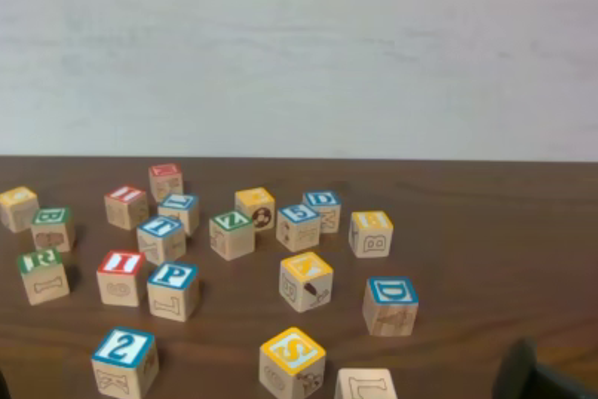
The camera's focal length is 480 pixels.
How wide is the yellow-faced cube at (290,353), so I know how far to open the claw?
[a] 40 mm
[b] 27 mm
[a] 40 mm
